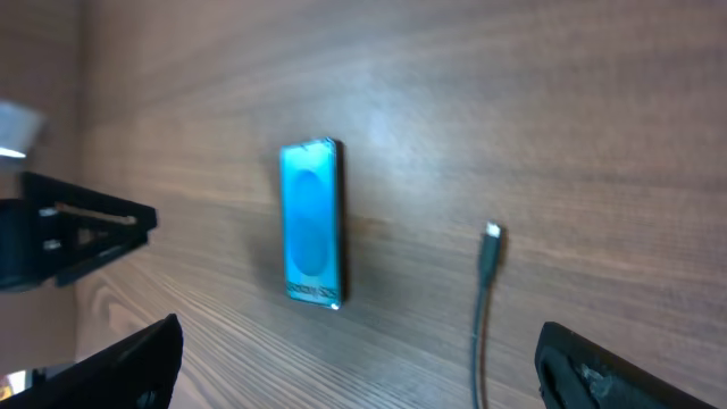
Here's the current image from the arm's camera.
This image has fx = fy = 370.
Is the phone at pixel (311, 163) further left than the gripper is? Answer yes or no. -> Yes
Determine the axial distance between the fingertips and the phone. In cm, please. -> 24.0
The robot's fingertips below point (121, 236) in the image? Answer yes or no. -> Yes
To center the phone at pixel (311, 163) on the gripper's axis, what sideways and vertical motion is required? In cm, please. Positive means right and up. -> (-4.4, -3.2)
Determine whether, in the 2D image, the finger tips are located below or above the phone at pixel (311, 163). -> Below
